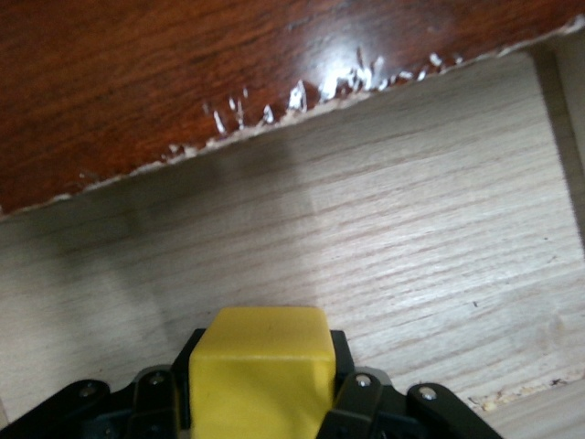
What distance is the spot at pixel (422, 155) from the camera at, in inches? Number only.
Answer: 7
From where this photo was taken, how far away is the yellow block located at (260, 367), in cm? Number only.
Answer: 12
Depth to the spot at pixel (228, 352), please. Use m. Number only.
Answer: 0.12
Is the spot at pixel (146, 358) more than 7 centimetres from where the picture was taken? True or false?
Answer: true
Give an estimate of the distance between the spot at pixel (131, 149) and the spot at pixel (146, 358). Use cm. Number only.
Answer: 13
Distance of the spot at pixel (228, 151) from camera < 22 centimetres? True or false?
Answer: true
